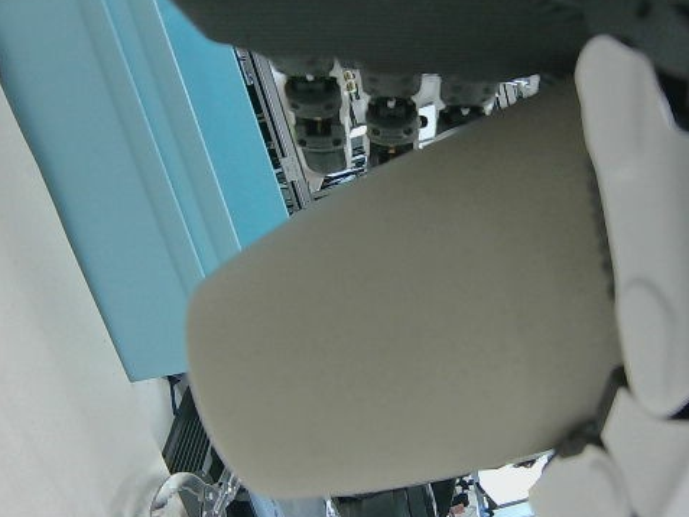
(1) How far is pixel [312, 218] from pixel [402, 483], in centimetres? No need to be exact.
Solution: 5 cm
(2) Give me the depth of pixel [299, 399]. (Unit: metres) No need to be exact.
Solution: 0.12 m
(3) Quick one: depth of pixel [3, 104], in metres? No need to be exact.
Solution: 0.48 m
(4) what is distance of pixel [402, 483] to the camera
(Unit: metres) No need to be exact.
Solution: 0.12 m
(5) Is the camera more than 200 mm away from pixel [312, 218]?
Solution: no
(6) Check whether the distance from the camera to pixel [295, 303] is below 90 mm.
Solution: no
